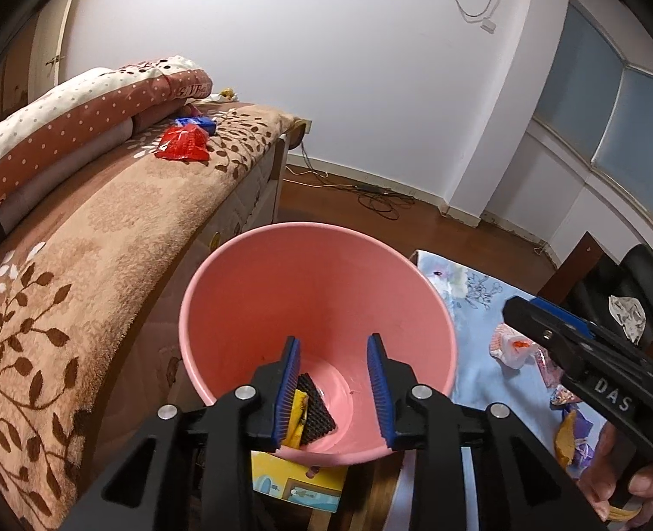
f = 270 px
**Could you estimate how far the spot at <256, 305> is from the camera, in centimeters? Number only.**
28.3

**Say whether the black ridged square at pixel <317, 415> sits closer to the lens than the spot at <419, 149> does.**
Yes.

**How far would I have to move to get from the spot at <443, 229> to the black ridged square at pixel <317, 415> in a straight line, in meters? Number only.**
1.496

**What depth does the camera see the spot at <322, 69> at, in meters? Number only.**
1.224

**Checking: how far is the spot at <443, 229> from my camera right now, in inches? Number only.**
60.4

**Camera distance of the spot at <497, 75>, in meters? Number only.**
1.027

